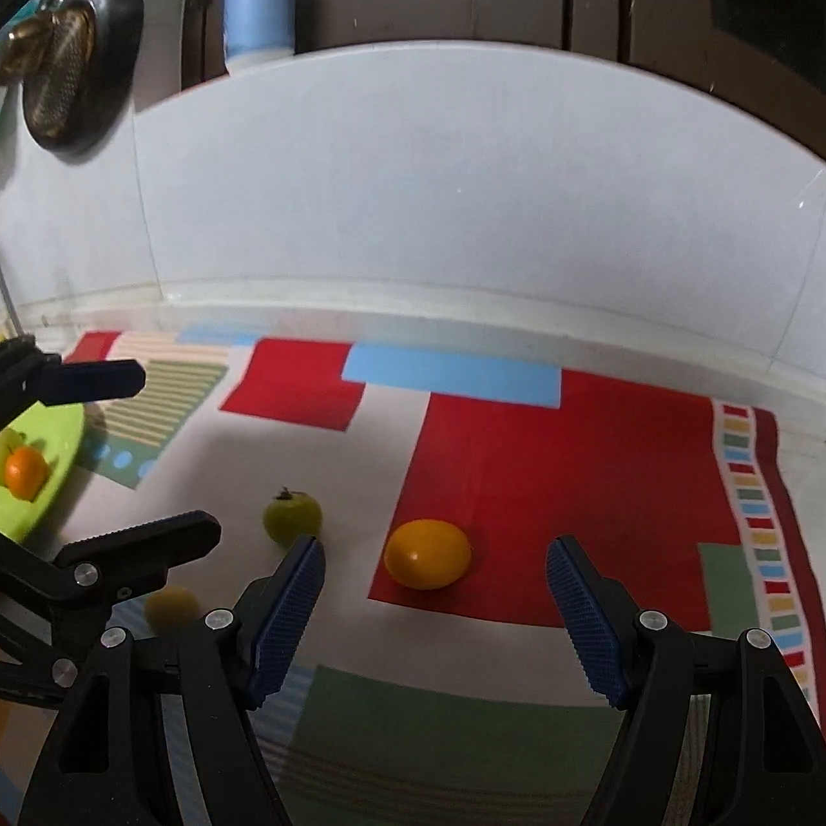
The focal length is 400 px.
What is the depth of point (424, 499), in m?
0.212
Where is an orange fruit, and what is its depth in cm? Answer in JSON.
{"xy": [427, 554], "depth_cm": 16.0}
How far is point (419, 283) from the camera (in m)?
0.283
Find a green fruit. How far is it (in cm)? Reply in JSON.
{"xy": [293, 517], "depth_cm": 17.4}
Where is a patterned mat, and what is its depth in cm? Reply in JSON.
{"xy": [559, 440], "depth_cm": 24.0}
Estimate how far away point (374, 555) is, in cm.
18.6
